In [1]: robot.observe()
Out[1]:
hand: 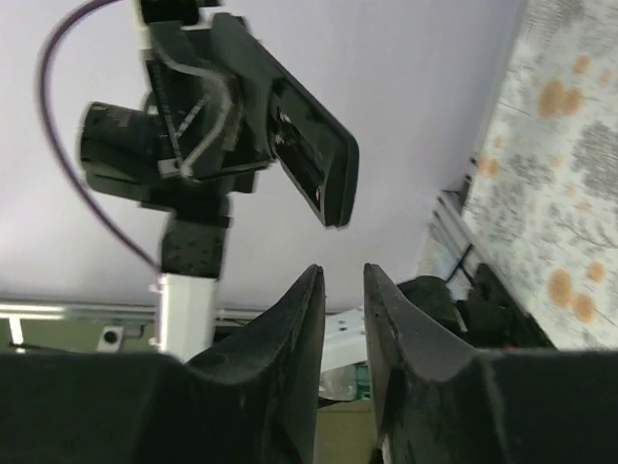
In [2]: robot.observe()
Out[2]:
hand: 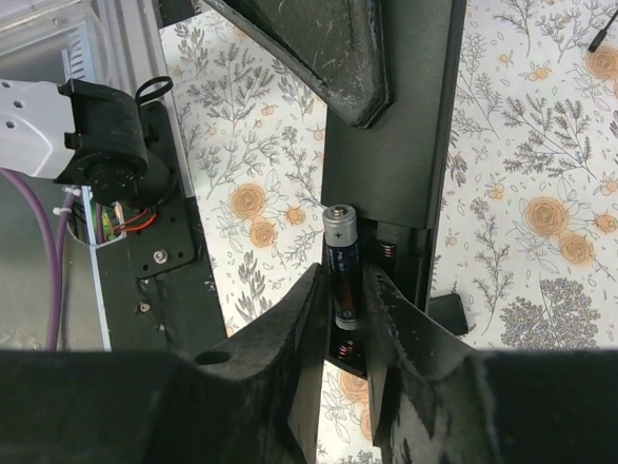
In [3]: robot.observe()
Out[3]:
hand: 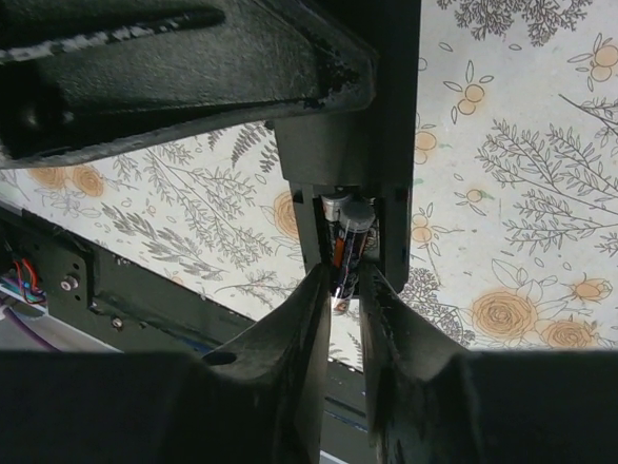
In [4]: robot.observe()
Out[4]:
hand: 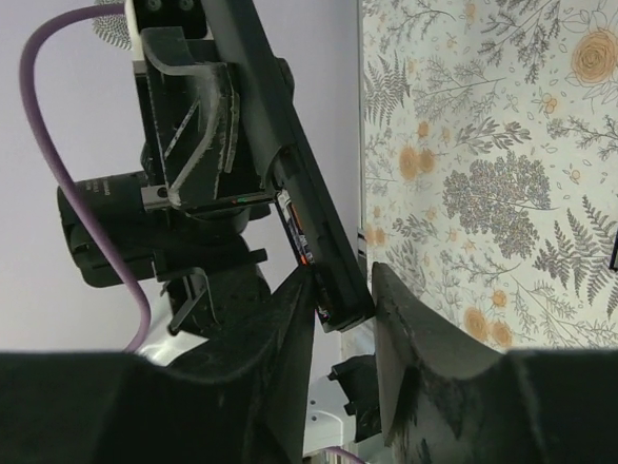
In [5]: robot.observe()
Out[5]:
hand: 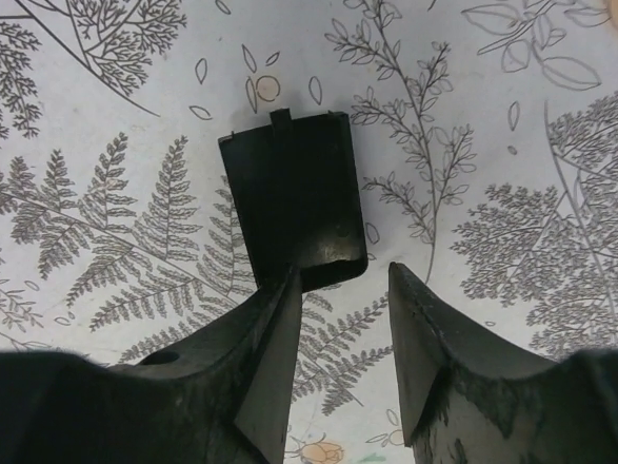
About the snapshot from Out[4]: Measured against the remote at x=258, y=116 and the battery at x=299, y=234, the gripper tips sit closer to the battery.
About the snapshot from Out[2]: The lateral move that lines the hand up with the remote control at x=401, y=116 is 1.6 cm to the right.
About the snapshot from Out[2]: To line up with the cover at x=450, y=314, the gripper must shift right.
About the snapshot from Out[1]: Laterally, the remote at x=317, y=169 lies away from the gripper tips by 0.9 cm to the left.
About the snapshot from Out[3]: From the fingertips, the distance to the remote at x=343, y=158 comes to 4.4 cm.
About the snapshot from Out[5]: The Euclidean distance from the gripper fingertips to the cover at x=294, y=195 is 3.1 cm.
